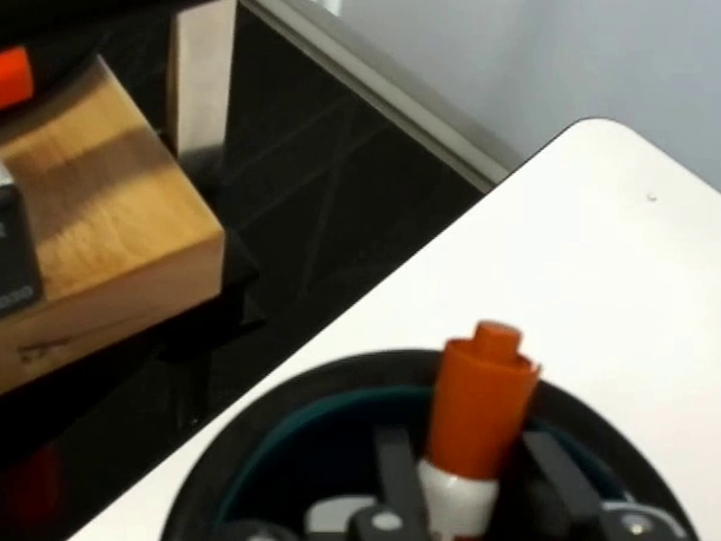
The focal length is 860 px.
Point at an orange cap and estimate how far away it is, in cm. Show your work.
Location: (488, 376)
Edge pixels: (464, 476), (500, 323)
Size in the image = √((500 - 464)² + (476 - 323)²) = 157 px
True size ≈ 3.0 cm
Depth = focal length × true size / size in the image = 860 × 3.0 / 157 = 16.4 cm
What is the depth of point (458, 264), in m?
0.31
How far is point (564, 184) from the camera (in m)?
0.33
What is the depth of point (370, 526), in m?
0.12
